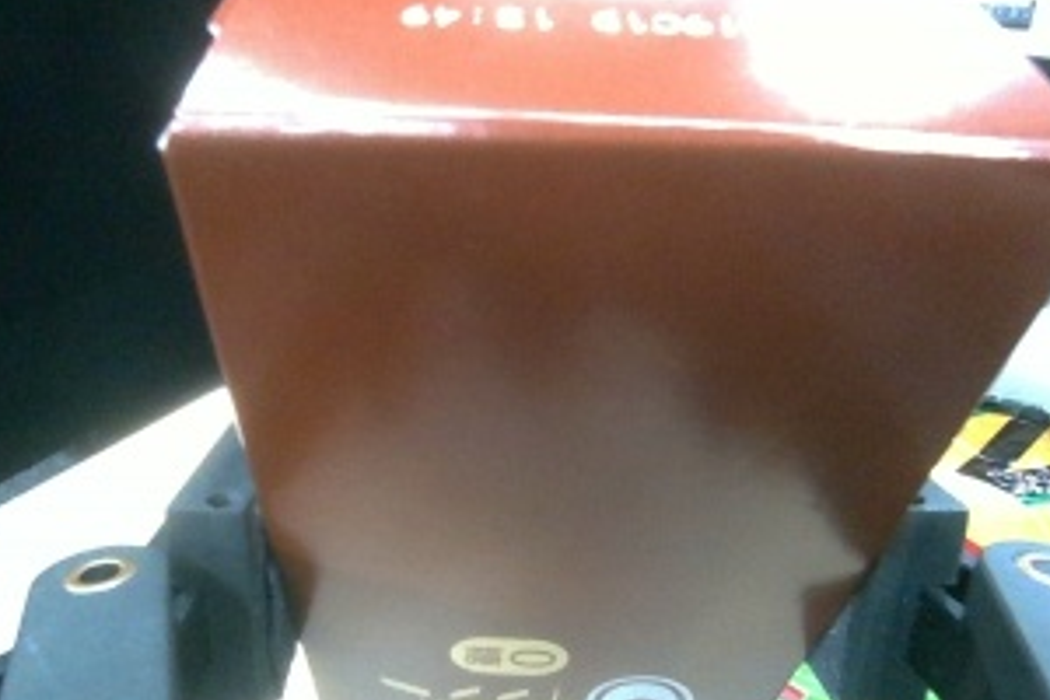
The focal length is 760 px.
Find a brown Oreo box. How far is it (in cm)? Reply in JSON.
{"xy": [638, 215], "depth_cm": 4.5}
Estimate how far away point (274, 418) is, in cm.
5.7
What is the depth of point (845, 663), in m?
0.08
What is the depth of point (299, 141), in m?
0.04
